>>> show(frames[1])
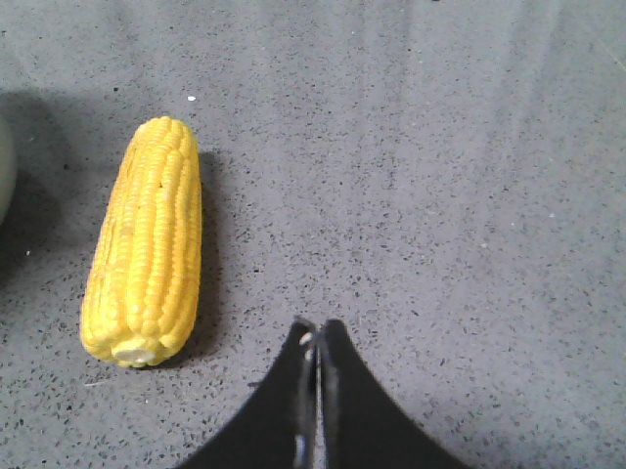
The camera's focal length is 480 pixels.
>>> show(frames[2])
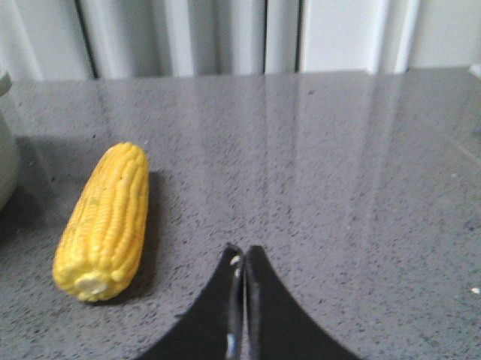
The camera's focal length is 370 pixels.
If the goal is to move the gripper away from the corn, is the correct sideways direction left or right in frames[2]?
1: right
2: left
1: right
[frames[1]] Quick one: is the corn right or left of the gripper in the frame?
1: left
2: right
1: left
